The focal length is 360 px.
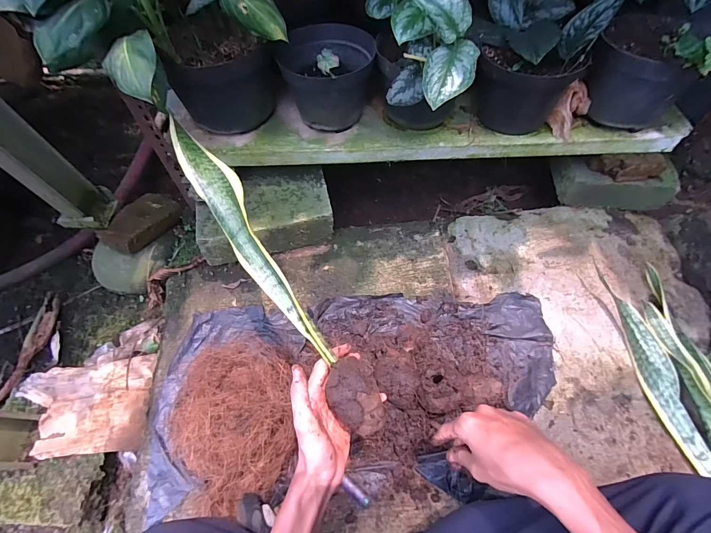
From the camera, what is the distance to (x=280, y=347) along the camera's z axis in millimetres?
606

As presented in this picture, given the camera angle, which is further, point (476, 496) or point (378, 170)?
point (378, 170)

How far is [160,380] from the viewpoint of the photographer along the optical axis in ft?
2.013

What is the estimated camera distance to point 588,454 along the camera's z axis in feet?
1.759

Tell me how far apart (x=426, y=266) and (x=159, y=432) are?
542 millimetres

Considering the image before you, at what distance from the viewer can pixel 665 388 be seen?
556 millimetres

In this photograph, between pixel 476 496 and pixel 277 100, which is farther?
pixel 277 100

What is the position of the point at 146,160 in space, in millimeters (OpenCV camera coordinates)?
(-527, -267, 901)

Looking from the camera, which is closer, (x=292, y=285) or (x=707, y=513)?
(x=707, y=513)

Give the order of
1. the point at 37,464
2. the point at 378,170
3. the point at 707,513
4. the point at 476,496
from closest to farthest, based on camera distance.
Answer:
the point at 707,513
the point at 476,496
the point at 37,464
the point at 378,170

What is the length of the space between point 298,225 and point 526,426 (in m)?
0.500

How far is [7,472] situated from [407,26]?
89.6cm

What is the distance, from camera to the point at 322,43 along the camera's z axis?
681 mm

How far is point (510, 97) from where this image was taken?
0.652 meters

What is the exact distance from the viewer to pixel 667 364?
0.565 meters

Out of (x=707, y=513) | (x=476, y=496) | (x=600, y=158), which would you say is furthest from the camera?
(x=600, y=158)

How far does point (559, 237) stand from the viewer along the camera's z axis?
0.742 meters

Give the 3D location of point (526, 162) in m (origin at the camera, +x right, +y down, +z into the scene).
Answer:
(0.451, -0.274, 0.941)

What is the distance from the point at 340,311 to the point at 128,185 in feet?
2.114

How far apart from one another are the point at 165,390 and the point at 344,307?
33.3 cm

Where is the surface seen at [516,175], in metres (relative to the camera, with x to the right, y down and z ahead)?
(0.429, -0.242, 0.950)

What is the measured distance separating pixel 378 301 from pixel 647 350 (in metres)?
0.449

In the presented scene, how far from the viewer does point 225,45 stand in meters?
0.633
